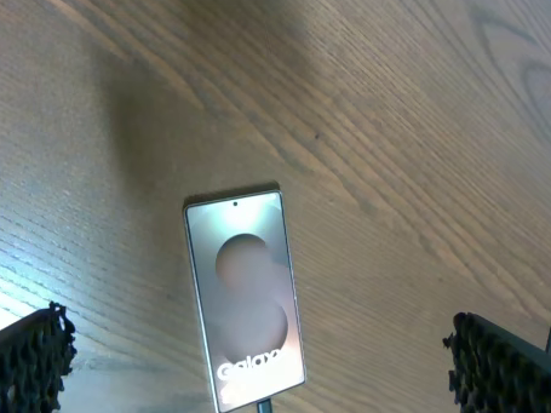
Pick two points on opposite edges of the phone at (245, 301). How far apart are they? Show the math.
Physical size: about 7.7 cm
Endpoints: (199, 308), (295, 294)
Size in the image = sqrt((295 - 199)^2 + (308 - 294)^2) = 97 px
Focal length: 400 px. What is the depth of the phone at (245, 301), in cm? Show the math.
Distance = focal length * physical size / size in the image = 400 * 7.7 / 97 = 31.8 cm
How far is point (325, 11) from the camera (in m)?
0.34
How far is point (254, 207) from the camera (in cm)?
30.1
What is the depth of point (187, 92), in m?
0.29
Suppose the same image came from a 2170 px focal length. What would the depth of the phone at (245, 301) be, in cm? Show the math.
Distance = focal length * physical size / size in the image = 2170 * 7.7 / 97 = 172.3 cm
